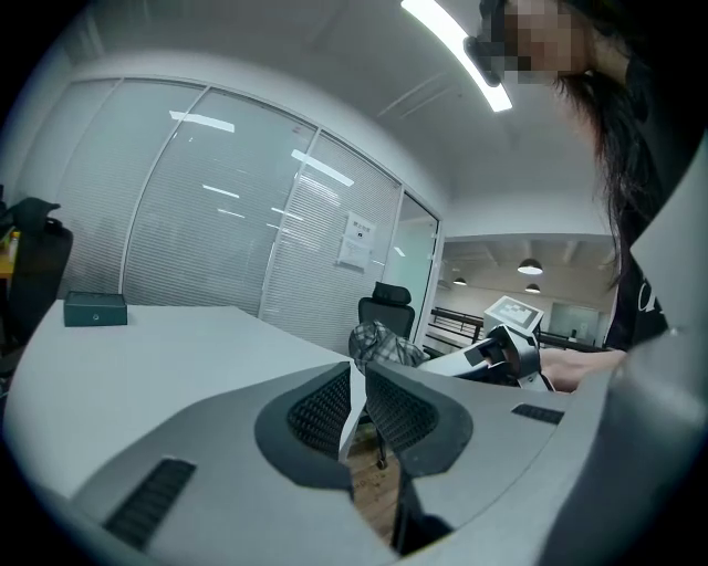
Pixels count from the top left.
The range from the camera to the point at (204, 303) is 35.0 in.
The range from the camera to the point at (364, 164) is 56.5 in.
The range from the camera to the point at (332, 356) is 27.3 in.
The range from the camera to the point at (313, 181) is 47.4 in.
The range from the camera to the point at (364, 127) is 54.5 in.
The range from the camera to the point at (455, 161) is 86.1 in.
